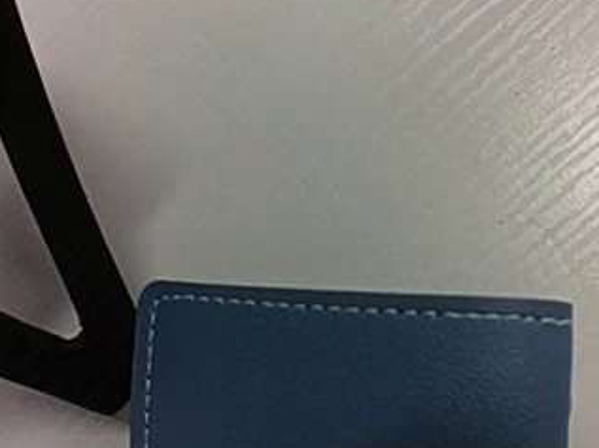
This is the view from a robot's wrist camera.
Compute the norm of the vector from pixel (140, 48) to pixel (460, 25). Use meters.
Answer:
around 0.07 meters
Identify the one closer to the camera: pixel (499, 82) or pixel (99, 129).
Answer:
pixel (499, 82)
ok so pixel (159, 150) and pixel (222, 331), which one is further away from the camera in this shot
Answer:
pixel (159, 150)
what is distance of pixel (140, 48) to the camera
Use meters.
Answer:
around 0.15 meters
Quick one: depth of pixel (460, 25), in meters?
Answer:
around 0.12 meters
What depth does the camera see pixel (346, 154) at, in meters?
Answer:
around 0.12 meters
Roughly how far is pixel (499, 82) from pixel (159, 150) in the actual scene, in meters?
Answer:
around 0.07 meters
